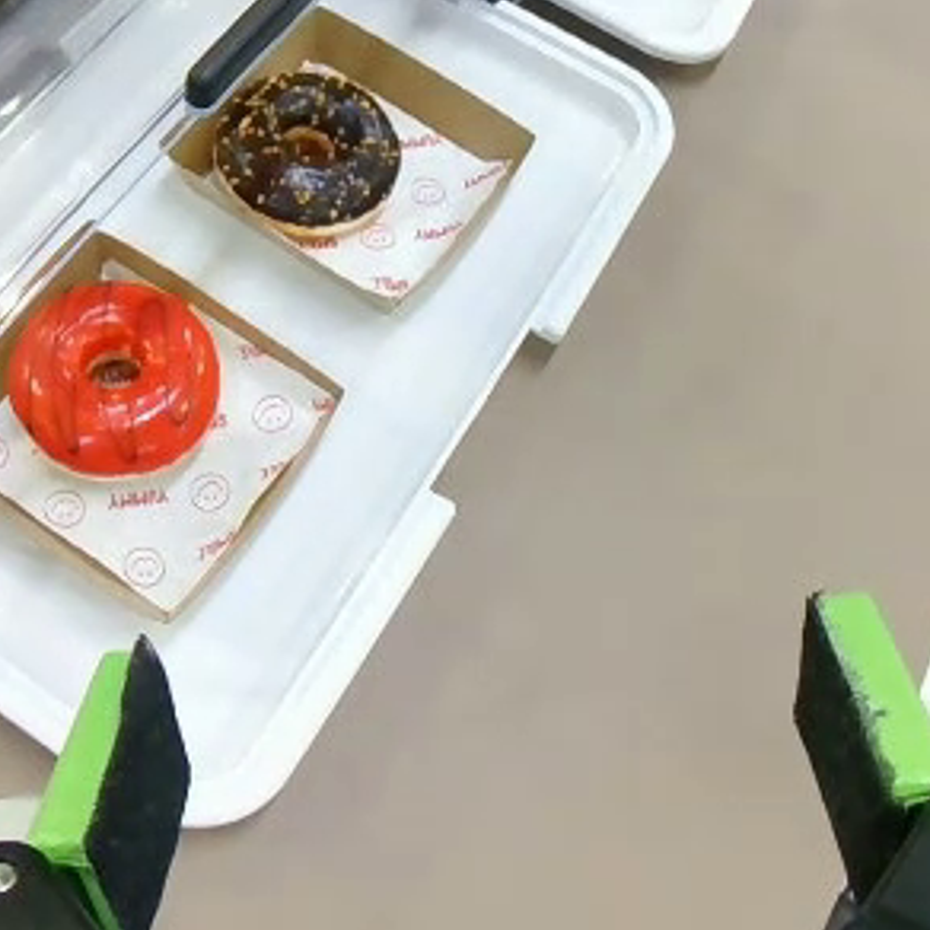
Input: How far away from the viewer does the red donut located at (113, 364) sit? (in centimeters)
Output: It's roughly 49.6 cm from the lens.
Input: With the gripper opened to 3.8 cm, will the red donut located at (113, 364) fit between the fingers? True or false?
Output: false
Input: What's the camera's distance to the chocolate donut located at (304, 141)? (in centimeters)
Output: 56.8 cm.
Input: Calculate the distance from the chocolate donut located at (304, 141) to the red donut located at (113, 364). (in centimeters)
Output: About 15.2 cm, straight-line.
